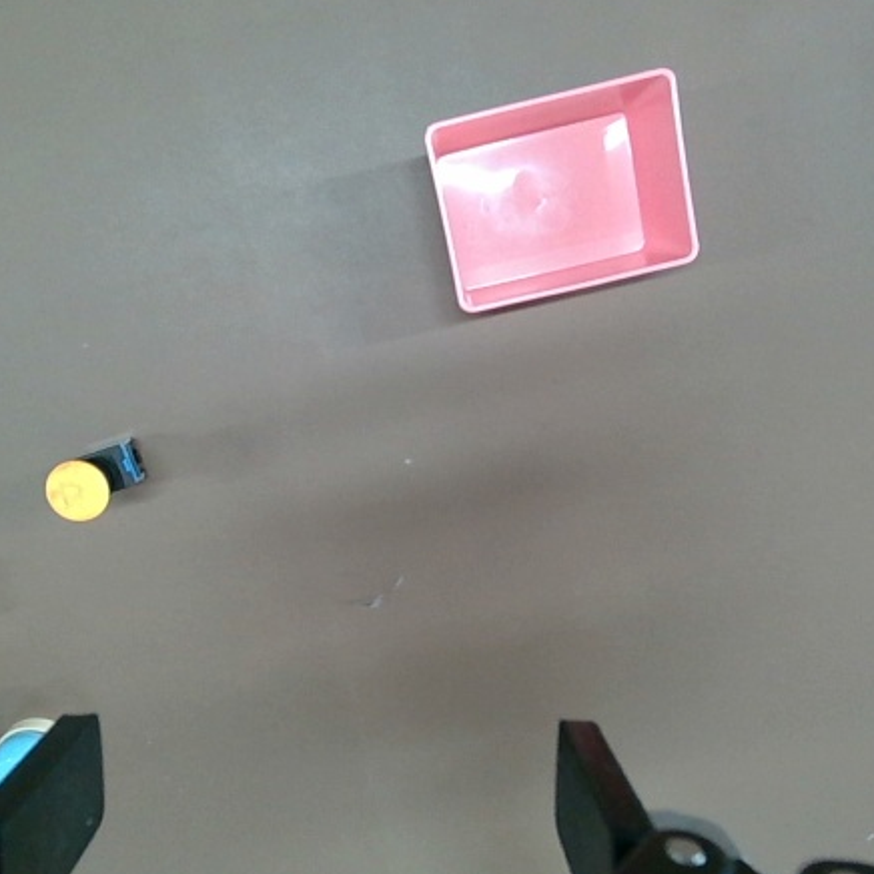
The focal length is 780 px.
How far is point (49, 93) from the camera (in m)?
0.494
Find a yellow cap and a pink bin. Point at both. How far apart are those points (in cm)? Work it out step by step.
Yellow cap: at (77, 490), depth ~ 47.0 cm
Pink bin: at (564, 189), depth ~ 51.0 cm
Difference in the image plane ~ 36.3 cm
Depth difference = 51.0 - 47.0 = 4.0 cm
Total distance = sqrt(difference in the image plane**2 + depth difference**2) = sqrt(36.3**2 + 4.0**2) = 36.5 cm
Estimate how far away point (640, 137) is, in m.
0.484
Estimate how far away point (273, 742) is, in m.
0.601
